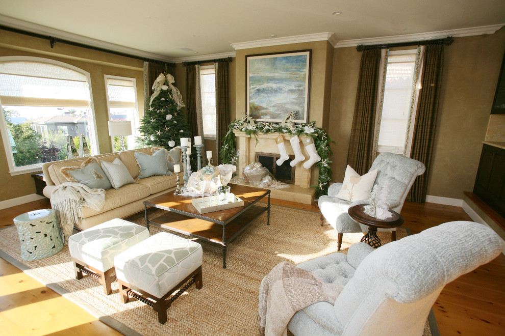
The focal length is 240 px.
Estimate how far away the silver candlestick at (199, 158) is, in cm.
324.2
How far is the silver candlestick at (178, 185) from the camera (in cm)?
312.7
